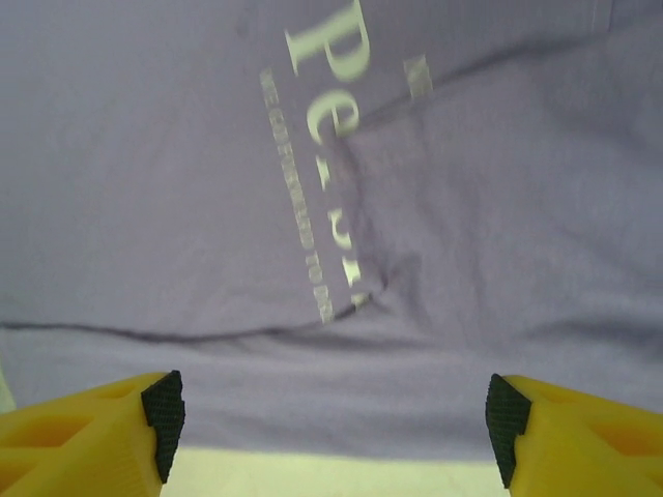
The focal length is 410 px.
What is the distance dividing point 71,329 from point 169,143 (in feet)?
0.696

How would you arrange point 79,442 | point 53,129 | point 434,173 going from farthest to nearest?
point 53,129 → point 434,173 → point 79,442

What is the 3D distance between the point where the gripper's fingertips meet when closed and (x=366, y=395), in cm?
16.3

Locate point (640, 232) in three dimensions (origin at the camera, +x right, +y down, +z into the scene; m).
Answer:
(0.134, -0.007, 0.173)

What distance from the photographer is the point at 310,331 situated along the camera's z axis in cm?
25.4

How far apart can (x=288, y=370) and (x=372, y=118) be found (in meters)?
0.165

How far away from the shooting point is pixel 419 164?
208mm

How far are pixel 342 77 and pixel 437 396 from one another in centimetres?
18.2

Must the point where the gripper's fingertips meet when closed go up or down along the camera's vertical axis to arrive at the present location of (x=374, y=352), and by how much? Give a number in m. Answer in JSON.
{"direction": "down", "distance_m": 0.027}

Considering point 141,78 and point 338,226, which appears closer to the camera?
point 338,226

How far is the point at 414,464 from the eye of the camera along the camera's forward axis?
0.789 ft

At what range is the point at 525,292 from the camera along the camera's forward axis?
0.646ft

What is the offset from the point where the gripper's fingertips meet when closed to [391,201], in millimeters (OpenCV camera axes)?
(31, -59, 123)

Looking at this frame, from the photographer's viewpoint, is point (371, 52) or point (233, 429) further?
point (233, 429)

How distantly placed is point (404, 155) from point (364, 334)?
0.342 feet

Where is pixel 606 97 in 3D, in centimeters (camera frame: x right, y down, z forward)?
(11.7, -6.4, 17.0)

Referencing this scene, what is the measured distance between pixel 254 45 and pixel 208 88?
0.041m

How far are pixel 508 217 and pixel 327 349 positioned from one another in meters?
0.129

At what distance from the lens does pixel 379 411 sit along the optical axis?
24.4 cm

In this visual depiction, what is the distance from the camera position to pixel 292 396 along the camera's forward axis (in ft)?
0.885

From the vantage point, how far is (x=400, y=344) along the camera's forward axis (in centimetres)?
23.0

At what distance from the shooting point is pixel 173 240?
0.955 ft

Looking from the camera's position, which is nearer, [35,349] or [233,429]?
[233,429]

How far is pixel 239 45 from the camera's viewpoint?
240 millimetres

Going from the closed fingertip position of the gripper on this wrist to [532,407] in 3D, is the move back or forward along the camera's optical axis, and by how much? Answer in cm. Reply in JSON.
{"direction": "back", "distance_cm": 1.9}

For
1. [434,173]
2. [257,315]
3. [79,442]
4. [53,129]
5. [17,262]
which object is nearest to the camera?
[79,442]

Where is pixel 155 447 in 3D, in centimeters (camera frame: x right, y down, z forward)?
(-3.5, 4.1, 8.2)
